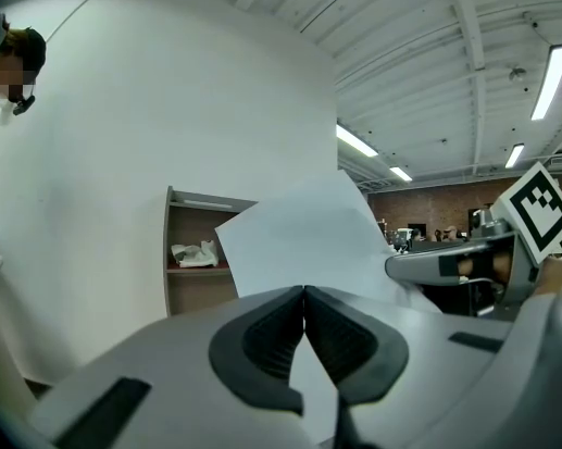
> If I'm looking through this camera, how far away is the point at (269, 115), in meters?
0.744 m
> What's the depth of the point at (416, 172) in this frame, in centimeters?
329.5 cm
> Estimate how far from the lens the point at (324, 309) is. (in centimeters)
8.4 cm
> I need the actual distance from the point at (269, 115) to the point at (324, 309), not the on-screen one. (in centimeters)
90.3 cm
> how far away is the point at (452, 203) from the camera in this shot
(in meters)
2.996 m
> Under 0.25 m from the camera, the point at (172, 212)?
No
